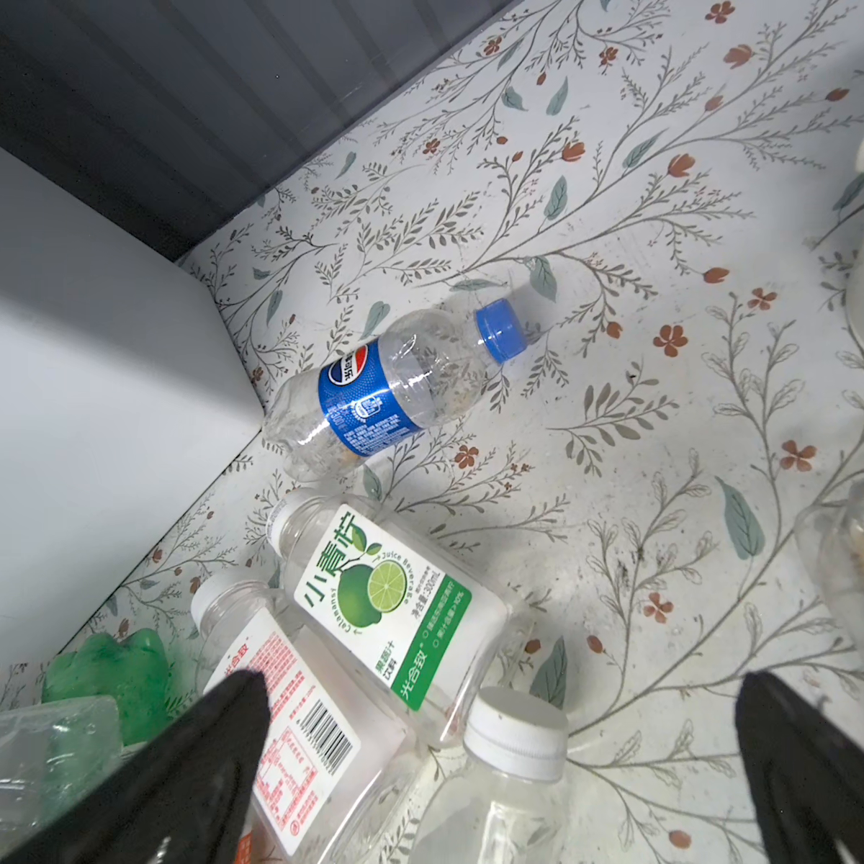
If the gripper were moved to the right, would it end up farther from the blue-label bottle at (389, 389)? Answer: Yes
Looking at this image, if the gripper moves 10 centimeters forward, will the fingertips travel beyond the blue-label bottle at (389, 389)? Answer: No
